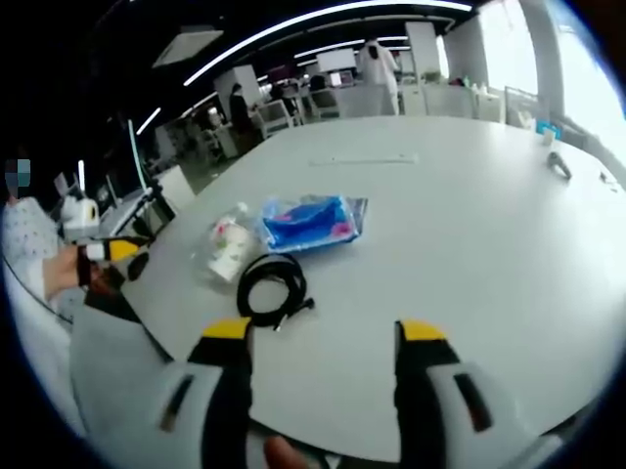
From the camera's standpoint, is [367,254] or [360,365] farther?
[367,254]

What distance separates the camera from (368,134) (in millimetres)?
680

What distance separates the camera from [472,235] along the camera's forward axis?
0.25 meters

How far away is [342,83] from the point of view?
2592 mm

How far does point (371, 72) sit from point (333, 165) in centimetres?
222.6

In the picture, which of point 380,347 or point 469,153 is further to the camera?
point 469,153

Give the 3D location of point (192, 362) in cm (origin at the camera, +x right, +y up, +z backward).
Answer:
(-5.5, -5.5, -6.3)

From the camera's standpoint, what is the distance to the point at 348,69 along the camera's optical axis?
240.9 cm

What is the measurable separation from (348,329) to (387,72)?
2.65 meters

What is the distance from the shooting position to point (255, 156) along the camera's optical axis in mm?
817

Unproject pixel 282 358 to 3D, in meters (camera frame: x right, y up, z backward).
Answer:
(-0.043, -0.140, -0.200)

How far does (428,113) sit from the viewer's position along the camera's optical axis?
3.690 feet

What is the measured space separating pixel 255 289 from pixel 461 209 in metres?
0.36

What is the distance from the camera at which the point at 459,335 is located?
0.16 metres

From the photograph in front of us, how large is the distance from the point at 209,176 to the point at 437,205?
3.98 metres

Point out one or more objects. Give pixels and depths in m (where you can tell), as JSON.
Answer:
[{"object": "black cable", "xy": [271, 285]}, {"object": "plastic bottle", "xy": [227, 244], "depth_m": 0.292}, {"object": "blue packet", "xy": [310, 221], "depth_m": 0.305}]

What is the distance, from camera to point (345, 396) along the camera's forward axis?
154mm
